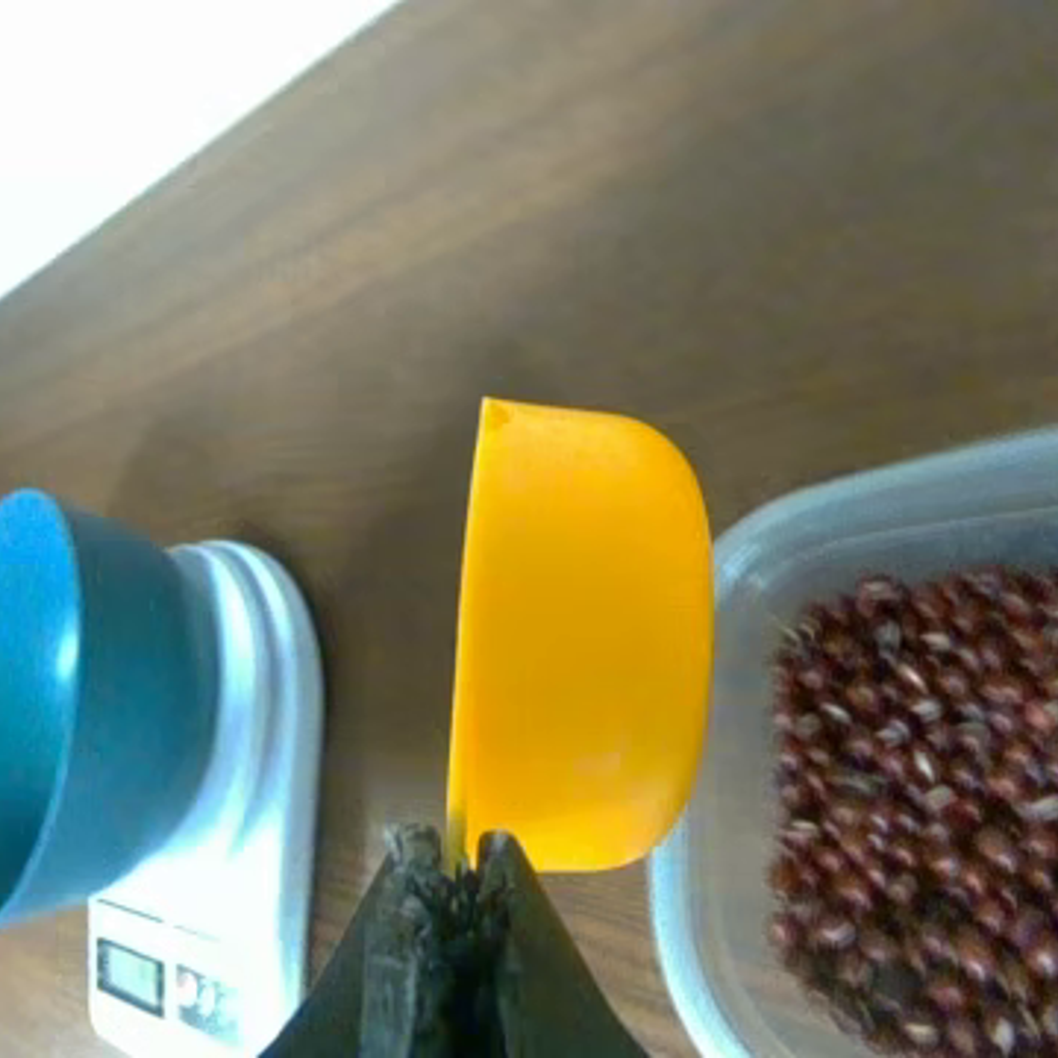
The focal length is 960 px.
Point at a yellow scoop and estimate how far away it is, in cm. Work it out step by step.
Position in the image: (586, 583)
Opposite edges: (569, 867), (599, 415)
Size in the image = sqrt((599 - 569)^2 + (867 - 415)^2) = 453 px
Real size ≈ 5.6 cm
Distance = focal length * real size / size in the image = 960 * 5.6 / 453 = 11.9 cm
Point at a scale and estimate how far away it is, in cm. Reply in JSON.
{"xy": [201, 921], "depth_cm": 38.2}
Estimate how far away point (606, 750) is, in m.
0.107
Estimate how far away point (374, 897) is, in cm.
7.6
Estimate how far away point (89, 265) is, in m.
0.674
